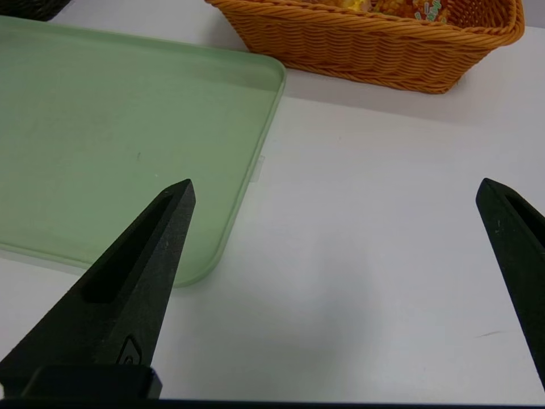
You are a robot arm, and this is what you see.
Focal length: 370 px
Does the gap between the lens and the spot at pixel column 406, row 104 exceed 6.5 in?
yes
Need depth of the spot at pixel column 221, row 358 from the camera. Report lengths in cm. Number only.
24.4
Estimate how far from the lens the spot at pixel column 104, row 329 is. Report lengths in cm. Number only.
6.8
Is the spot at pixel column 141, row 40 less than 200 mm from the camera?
no
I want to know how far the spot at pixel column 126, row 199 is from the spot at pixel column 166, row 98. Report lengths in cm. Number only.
12.4
